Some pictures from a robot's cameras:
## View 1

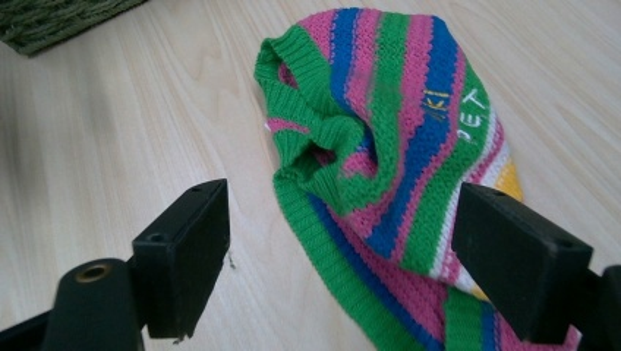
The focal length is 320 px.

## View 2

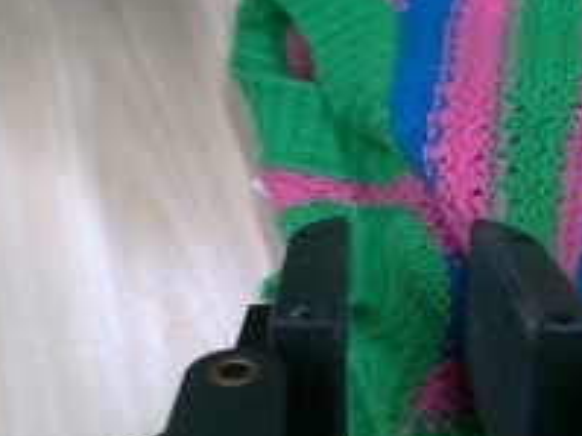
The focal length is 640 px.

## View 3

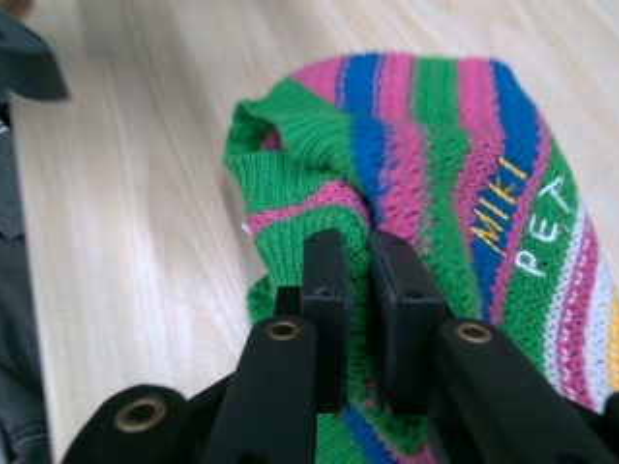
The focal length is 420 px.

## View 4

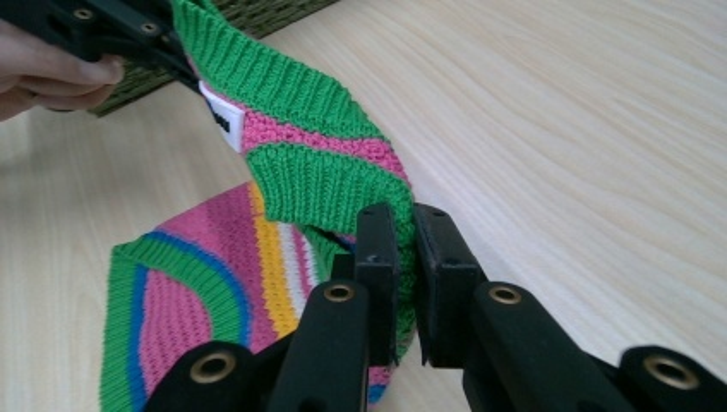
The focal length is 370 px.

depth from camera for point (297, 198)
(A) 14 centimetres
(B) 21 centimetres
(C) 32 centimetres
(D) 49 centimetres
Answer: (A)
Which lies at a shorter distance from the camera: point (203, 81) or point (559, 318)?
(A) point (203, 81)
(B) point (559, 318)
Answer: (A)
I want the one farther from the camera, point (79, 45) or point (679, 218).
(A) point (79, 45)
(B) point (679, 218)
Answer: (B)
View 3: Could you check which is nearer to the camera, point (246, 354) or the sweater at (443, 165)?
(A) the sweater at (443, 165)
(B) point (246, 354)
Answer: (B)
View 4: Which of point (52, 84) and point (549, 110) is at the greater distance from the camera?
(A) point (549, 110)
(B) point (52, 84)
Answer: (A)
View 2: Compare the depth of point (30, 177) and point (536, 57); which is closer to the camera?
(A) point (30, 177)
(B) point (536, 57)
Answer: (B)
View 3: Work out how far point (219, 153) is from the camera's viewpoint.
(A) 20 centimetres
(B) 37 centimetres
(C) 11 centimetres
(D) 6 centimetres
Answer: (A)
